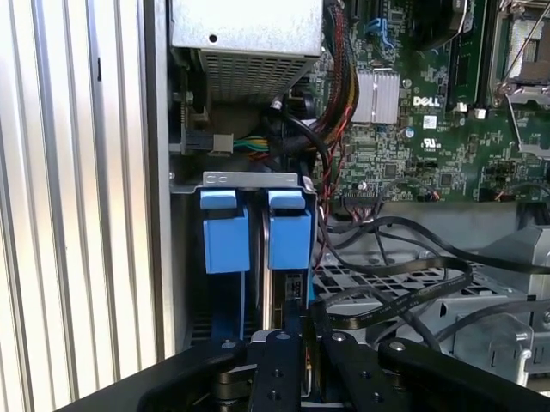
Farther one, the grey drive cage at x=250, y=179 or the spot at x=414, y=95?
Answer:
the spot at x=414, y=95
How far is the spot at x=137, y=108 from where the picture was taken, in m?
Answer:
0.28 meters
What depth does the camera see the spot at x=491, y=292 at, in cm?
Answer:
26 centimeters
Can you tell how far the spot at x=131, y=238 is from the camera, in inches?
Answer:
12 inches
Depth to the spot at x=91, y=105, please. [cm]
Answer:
28 centimeters
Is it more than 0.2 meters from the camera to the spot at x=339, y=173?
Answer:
yes
